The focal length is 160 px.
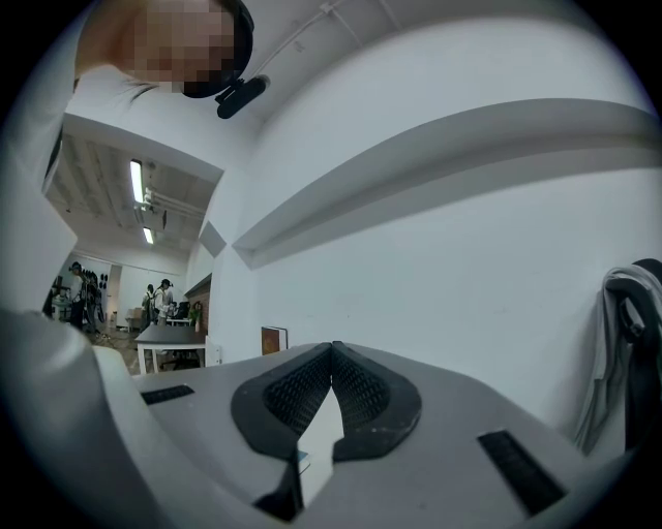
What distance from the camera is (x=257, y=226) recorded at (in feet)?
2.43

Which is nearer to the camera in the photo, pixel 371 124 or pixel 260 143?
pixel 371 124

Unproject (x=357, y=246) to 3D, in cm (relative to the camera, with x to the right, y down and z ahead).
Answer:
(8.6, -6.3, 52.4)

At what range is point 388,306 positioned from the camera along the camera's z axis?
42.4 centimetres

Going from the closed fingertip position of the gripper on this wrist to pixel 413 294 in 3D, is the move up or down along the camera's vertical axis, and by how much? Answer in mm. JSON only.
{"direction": "down", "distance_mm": 28}

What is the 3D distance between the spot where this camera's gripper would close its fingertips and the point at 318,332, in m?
0.50

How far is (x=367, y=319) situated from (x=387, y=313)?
66 millimetres

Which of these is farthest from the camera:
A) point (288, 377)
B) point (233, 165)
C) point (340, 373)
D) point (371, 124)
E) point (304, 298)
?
point (233, 165)

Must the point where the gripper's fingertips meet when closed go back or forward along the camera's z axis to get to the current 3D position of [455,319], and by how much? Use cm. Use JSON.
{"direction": "forward", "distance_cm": 20.4}

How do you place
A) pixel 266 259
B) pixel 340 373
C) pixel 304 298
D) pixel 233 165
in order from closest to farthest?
pixel 340 373, pixel 304 298, pixel 266 259, pixel 233 165

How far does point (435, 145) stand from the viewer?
32.7 cm

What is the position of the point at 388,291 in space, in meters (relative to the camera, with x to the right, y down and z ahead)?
(0.162, 0.078, 0.431)

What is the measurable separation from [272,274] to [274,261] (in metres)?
0.07

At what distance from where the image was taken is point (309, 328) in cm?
59.2

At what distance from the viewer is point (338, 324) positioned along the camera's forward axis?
20.22 inches

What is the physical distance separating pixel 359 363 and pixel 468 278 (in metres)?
0.39

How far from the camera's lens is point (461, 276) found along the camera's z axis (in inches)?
12.59

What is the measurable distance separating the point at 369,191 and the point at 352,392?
580 mm

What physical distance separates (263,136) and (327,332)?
1.71 metres

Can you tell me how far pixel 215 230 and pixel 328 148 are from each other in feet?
2.85

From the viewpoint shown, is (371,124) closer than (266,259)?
Yes

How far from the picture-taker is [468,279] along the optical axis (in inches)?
12.19

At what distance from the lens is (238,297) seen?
90.1cm

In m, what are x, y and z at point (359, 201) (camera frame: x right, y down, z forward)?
(0.101, -0.233, 0.550)

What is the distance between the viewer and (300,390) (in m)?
0.07

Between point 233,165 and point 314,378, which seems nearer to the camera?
point 314,378

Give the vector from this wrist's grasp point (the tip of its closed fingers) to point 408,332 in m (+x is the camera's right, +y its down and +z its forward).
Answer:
(0.210, 0.127, 0.270)
